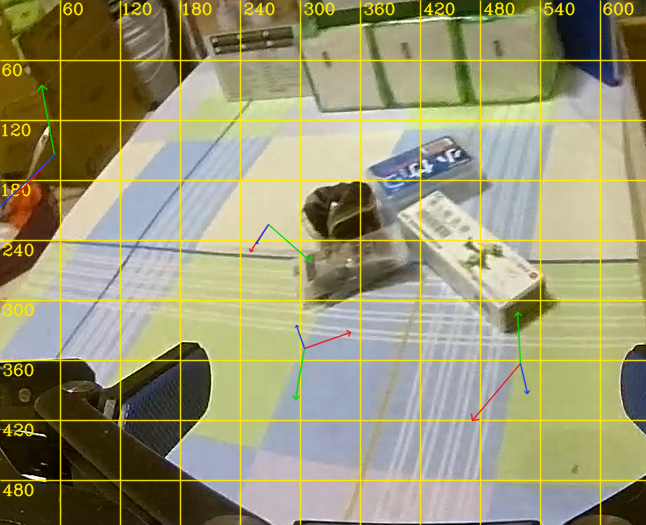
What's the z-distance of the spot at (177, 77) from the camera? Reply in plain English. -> 72.9 inches.
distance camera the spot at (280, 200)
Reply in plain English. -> I'd estimate 23.2 inches.
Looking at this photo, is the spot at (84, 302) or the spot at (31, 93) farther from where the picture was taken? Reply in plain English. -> The spot at (31, 93) is more distant.
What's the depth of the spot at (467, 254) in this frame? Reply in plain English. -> Estimated at 16.9 inches.
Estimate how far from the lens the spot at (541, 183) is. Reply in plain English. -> Around 19.6 inches.
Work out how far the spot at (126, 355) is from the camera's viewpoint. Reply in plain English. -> Maybe 19.4 inches.
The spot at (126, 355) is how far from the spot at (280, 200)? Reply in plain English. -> Approximately 8.0 inches.
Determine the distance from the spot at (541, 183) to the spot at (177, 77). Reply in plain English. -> That's roughly 62.1 inches.
